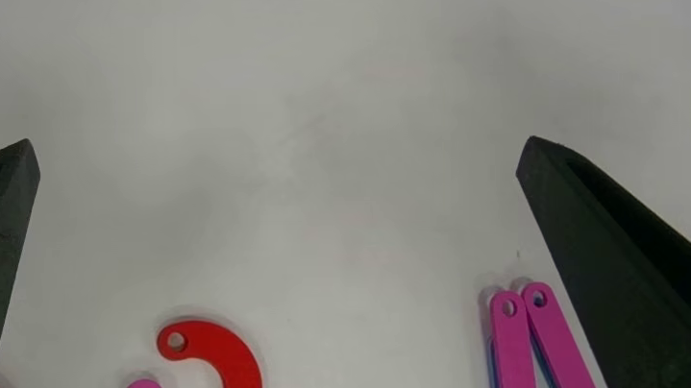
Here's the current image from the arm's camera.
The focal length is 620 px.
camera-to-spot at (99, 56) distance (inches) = 12.6
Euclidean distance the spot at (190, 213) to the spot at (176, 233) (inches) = 0.5
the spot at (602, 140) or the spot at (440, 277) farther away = spot at (602, 140)
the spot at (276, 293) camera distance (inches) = 12.7
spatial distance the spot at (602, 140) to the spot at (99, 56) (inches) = 12.2
